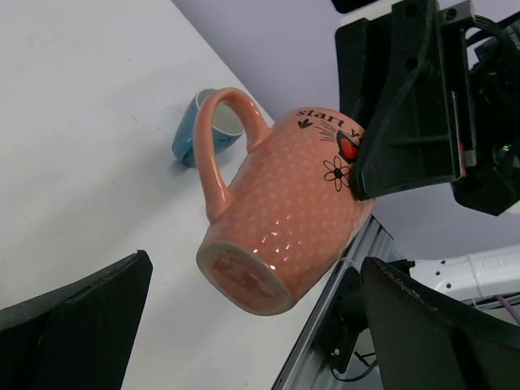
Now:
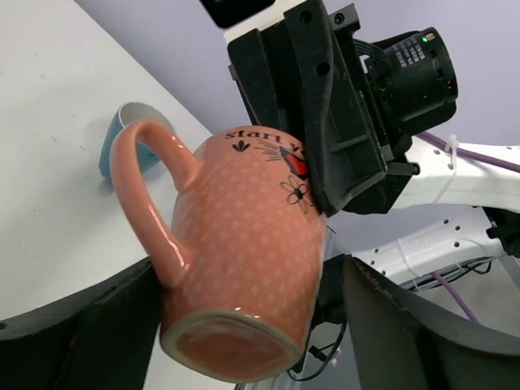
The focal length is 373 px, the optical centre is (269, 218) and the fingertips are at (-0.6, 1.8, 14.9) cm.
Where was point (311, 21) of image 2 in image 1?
[415, 15]
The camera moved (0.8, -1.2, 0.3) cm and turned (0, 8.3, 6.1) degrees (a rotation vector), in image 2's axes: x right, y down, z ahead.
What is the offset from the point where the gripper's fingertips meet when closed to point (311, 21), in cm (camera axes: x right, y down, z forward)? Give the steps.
In image 1: (415, 15)
Lens distortion: too large to triangulate
Depth ≈ 18.6 cm
Right of the camera ≈ 2.2 cm
Down from the camera ≈ -10.0 cm
From the fingertips = (right, down, depth) - fingertips = (2.2, -10.0, 18.6) - (-0.6, 1.8, 14.9) = (2.8, -11.8, 3.7) cm
Between the fingers? no
